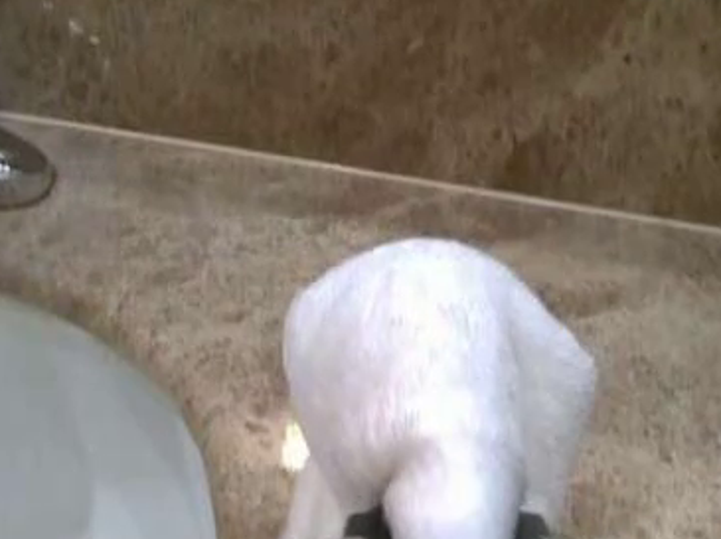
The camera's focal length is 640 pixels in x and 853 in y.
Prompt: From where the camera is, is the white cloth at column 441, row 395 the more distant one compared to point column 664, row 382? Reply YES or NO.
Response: NO.

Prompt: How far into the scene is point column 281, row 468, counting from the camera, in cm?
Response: 26.9cm.

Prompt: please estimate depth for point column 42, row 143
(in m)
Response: 0.418m.

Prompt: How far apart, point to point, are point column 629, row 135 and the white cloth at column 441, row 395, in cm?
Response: 26.8cm.

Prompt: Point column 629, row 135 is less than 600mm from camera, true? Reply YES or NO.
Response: YES.

